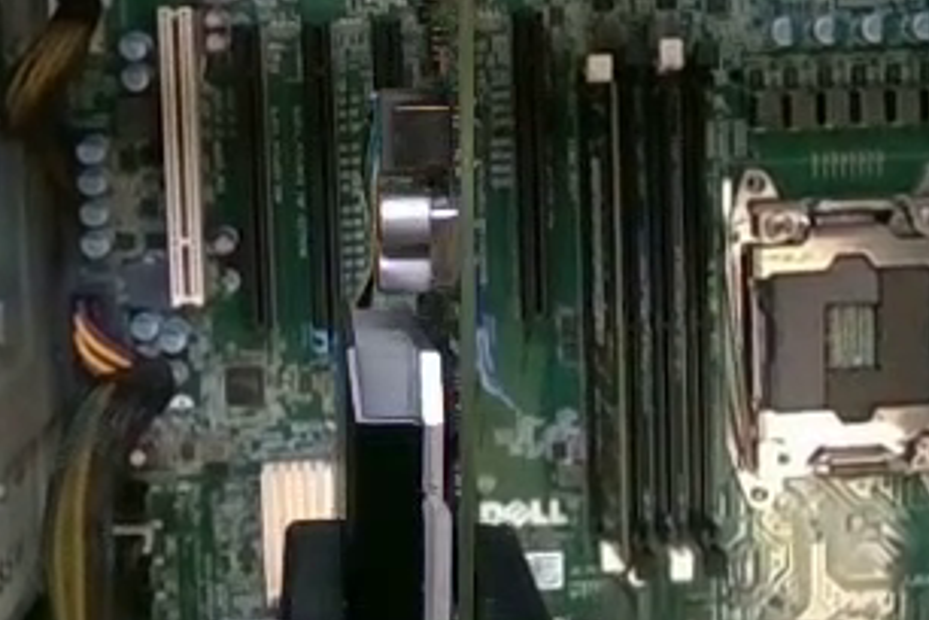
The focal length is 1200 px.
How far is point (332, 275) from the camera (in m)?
0.350
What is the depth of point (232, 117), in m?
0.352
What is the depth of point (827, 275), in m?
0.355
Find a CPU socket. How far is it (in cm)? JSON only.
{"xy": [851, 293], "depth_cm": 35.5}
